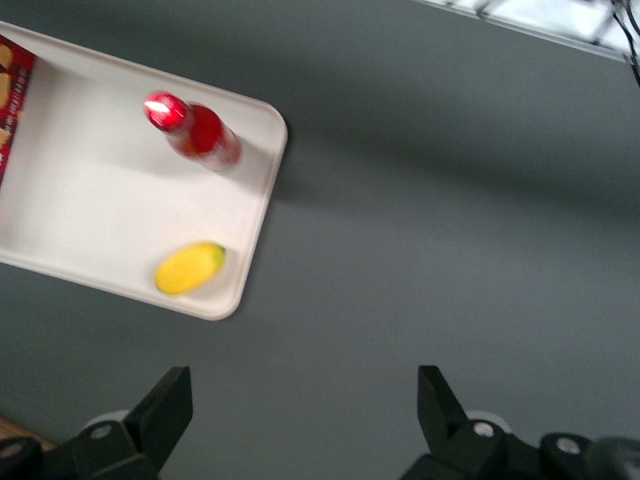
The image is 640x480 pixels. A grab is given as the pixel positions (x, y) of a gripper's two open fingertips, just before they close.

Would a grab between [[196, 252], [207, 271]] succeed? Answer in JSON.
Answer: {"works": false, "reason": "too_narrow"}

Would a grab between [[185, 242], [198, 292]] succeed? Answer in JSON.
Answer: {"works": true}

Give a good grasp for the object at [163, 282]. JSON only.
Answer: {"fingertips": [[178, 243], [210, 288]]}

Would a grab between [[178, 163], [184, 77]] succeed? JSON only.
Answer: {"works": true}

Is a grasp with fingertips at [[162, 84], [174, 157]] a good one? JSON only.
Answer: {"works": true}

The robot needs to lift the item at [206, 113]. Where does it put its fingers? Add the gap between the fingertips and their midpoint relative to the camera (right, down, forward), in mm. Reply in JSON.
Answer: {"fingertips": [[160, 151], [206, 102]], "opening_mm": 58, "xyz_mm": [-121, -98, 330]}

